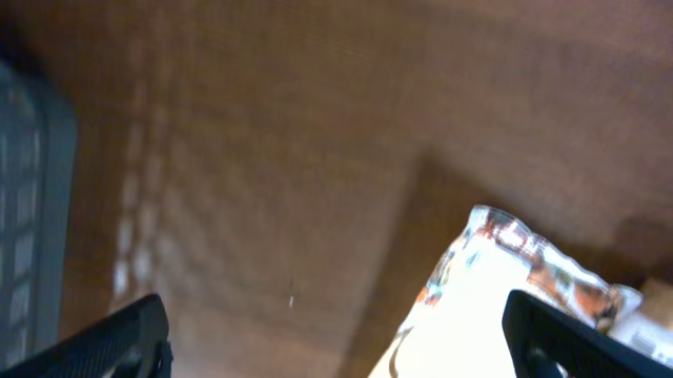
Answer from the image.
(1) quick q: the point at (544, 77) under 13 cm from the cam? Reply YES or NO.
Solution: NO
(2) quick q: the point at (278, 20) under 30 cm from the cam? Reply YES or NO.
Solution: YES
(3) quick q: the point at (516, 110) under 44 cm from the cam? Reply YES or NO.
Solution: YES
(4) quick q: the point at (450, 35) under 56 cm from the cam? Reply YES or NO.
Solution: YES
(5) quick q: the point at (649, 297) under 10 cm from the cam? Reply YES or NO.
Solution: NO
(6) quick q: the point at (497, 179) under 10 cm from the cam? Reply YES or NO.
Solution: NO
(7) The point at (497, 179) and the point at (516, 110): distance (centimeters)?
Solution: Around 5.0 cm
(8) Judging from the image, how far is the point at (544, 77) from the point at (649, 297) (centimeters)?
Solution: Around 17.0 cm
